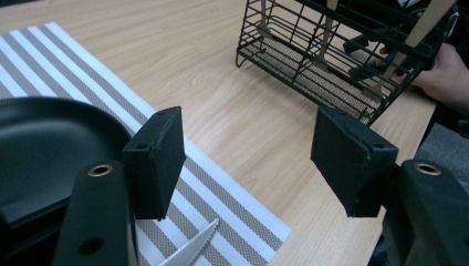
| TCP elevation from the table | 142 mm |
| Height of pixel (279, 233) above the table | 0 mm |
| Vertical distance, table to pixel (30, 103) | 24 mm |
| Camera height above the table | 221 mm |
